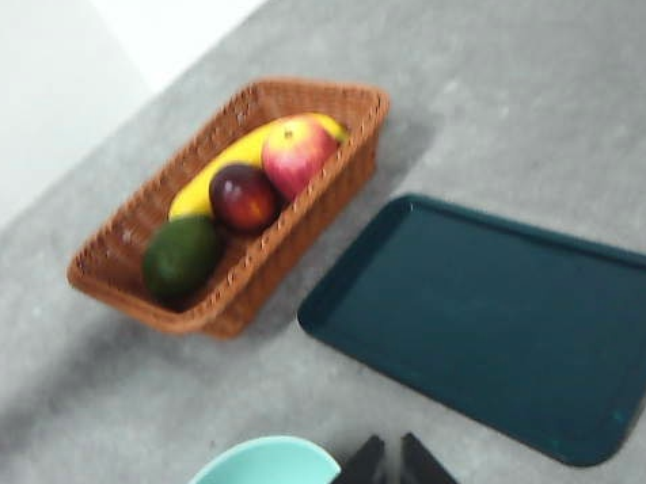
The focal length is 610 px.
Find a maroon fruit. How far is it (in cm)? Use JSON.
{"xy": [242, 195], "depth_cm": 53.2}
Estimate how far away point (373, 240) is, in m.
0.53
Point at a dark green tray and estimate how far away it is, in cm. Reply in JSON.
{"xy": [508, 326], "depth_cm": 43.3}
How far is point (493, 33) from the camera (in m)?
0.68
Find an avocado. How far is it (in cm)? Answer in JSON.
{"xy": [183, 258], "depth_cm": 51.0}
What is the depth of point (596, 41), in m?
0.61
